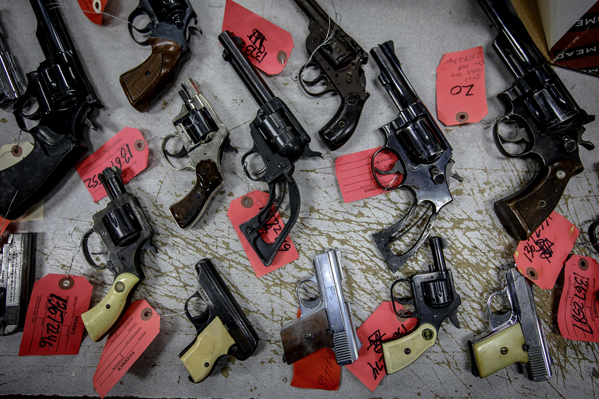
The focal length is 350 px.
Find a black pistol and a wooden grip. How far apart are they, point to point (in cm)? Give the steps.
Black pistol: at (270, 147), depth: about 38.1 cm
Wooden grip: at (536, 199), depth: about 37.4 cm
Gap across the image: about 28.6 cm
Depth gap = 38.1 - 37.4 = 0.7 cm
Straight-line distance = sqrt(gap across the image^2 + depth gap^2) = sqrt(28.6^2 + 0.7^2) = 28.6 cm
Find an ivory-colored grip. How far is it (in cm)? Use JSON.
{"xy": [109, 306], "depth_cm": 38.4}
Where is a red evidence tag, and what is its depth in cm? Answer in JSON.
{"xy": [267, 235], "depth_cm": 40.0}
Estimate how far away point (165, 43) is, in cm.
41.1
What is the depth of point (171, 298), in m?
0.416
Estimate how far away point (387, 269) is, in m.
0.403
